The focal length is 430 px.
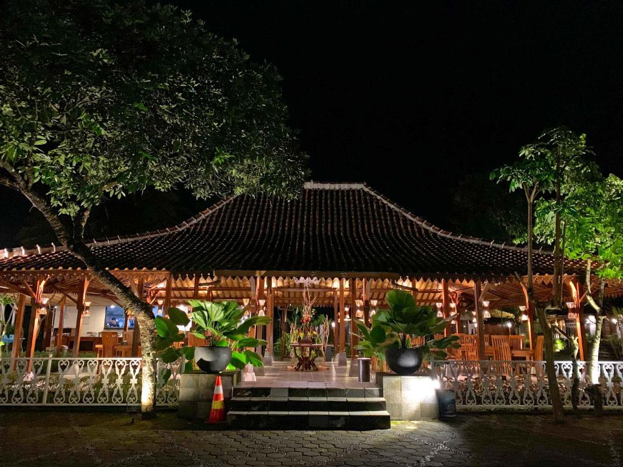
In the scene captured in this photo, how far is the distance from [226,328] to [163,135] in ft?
11.9

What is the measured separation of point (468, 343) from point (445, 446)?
739cm

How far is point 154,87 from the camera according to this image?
645cm

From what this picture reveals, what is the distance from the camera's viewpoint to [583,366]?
8812 mm

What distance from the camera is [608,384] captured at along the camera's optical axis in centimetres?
850

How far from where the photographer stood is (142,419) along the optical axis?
24.3ft

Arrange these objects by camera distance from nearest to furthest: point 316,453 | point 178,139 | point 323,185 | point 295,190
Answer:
point 316,453, point 178,139, point 295,190, point 323,185

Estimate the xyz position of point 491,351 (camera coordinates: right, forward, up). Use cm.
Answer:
(505, 1205, -329)

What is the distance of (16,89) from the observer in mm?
6215

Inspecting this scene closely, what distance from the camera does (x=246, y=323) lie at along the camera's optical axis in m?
8.20

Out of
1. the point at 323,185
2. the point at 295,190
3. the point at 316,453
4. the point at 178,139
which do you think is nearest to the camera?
the point at 316,453

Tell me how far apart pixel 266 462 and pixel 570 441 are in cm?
436

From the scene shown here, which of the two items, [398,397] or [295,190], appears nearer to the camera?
[398,397]

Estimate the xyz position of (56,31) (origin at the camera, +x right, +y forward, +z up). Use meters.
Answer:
(-3.36, 5.69, 2.67)

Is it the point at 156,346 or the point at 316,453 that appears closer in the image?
the point at 316,453

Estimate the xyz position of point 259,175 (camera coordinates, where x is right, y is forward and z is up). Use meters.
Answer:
(-1.09, 8.99, 1.21)

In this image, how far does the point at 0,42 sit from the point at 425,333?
25.8 ft

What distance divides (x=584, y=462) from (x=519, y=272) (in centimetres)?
549

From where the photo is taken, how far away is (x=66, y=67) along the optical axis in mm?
5988

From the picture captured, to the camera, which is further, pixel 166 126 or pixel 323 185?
pixel 323 185

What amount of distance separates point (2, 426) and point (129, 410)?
6.47ft

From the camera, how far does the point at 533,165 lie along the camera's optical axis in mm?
7824

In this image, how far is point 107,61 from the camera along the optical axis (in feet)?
20.7
